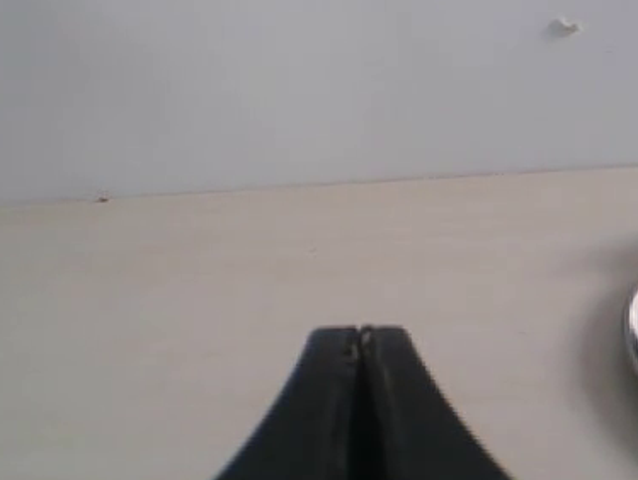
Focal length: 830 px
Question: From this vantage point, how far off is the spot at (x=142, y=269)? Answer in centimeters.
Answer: Approximately 61.1 cm

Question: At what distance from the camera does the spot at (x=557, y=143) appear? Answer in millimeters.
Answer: Approximately 669 mm

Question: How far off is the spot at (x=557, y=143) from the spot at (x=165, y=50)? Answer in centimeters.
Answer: Approximately 31.9 cm

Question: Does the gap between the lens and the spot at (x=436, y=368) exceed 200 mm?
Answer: Yes

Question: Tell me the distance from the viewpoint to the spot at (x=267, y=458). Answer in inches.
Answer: Approximately 3.3 in

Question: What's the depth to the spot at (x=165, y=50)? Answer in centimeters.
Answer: Approximately 63.8 cm

